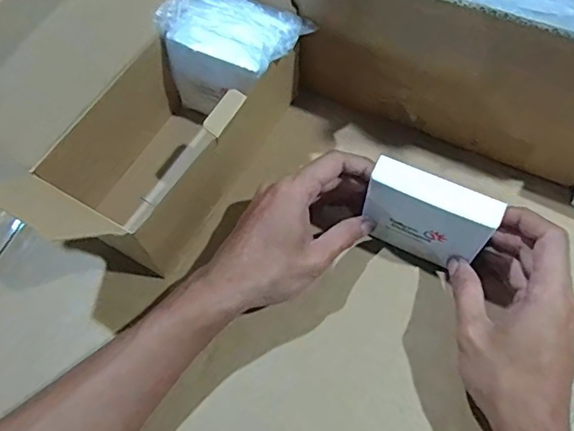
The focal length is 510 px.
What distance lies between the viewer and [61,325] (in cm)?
39.8

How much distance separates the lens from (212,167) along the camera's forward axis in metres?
0.377

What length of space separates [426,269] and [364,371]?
0.094 meters

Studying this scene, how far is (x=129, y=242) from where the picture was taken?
402 millimetres

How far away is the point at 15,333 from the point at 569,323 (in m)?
0.383

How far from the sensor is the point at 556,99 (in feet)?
1.153

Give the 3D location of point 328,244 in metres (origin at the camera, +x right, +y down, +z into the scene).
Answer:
(0.029, 0.019, 0.370)

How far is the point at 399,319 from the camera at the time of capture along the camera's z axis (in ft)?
1.299

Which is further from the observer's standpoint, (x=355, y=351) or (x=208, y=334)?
(x=355, y=351)

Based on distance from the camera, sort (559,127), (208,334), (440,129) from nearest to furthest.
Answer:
(208,334) → (559,127) → (440,129)

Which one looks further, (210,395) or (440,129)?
(440,129)

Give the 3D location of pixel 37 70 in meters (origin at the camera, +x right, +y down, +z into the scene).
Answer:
(-0.173, -0.101, 0.339)

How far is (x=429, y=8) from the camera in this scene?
0.337 meters

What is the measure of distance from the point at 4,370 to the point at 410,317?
30.5cm

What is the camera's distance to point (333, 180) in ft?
1.265

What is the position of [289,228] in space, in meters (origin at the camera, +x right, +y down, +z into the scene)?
(0.001, 0.007, 0.351)

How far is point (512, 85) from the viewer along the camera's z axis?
35.5 centimetres

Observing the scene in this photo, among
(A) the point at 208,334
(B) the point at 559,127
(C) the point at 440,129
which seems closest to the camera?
(A) the point at 208,334

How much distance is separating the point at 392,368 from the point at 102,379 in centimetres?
19.7

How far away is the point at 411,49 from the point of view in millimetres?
375

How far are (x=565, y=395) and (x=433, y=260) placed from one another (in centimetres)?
12.2
